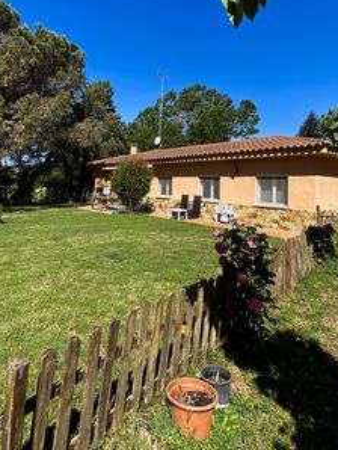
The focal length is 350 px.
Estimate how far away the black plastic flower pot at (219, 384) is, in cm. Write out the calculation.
Edges: (205, 366), (229, 405)
True span ≈ 37.3 cm
Apparent span = √((229 - 205)² + (405 - 366)²) = 46 px
Depth = focal length × true span / apparent span = 350 × 37.3 / 46 = 283.8 cm
